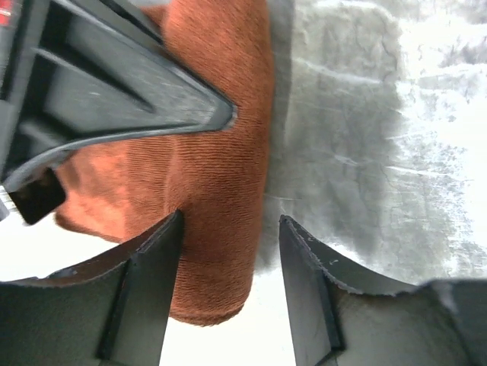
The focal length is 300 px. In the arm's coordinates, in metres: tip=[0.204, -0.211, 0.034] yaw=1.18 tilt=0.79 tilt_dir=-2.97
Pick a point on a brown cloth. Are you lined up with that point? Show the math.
Brown cloth: pixel (112, 188)
Where the gripper would land if lowered straight down: (230, 220)
Gap right in the image: about -0.112 m
Gap up in the image: about -0.002 m
Image right, in the arm's axes = (cos(yaw), sin(yaw)) = (cos(1.18), sin(1.18)) = (0.381, 0.925)
Image up, in the arm's axes = (-sin(yaw), cos(yaw)) = (-0.925, 0.381)
Move = gap right * image right + gap up * image up = -0.112 * (0.381, 0.925) + (-0.002) * (-0.925, 0.381) = (-0.041, -0.104) m
New position = tip + move = (0.204, -0.211) + (-0.041, -0.104) = (0.163, -0.315) m
Length of the move = sqrt((-0.041)^2 + (-0.104)^2) = 0.112 m
Lined up (within 0.02 m)? 0.112 >= 0.02, so no
